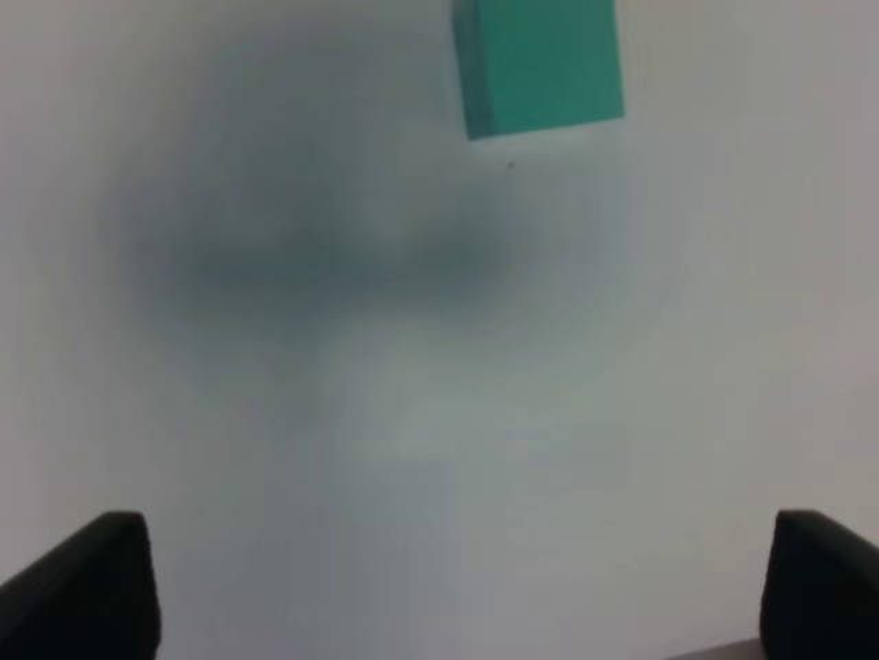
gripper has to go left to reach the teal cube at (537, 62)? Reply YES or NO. NO.
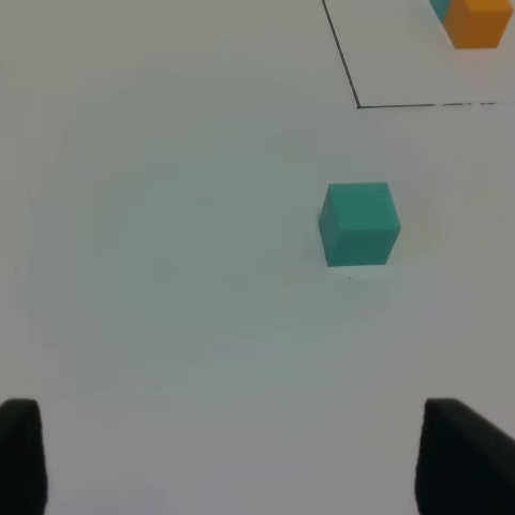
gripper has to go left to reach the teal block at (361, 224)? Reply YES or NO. NO.
